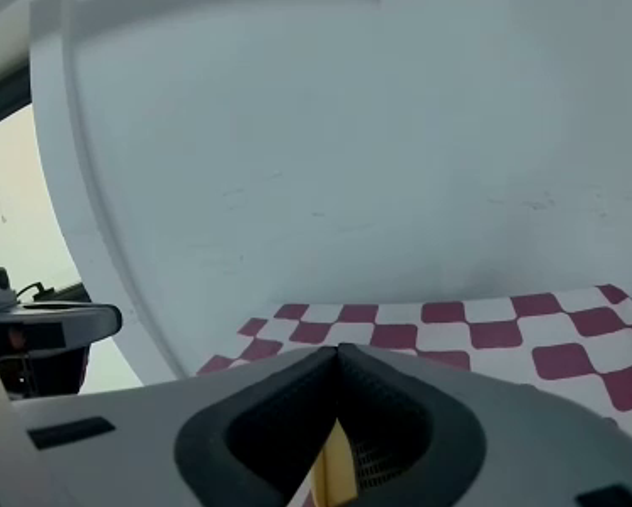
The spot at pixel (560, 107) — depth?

30.1 cm.

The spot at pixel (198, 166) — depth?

58.4 cm.

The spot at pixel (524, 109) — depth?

36.9 cm.

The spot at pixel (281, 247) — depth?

69.7 cm.

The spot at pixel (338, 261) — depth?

75.1 cm.

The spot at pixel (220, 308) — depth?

69.2 cm.

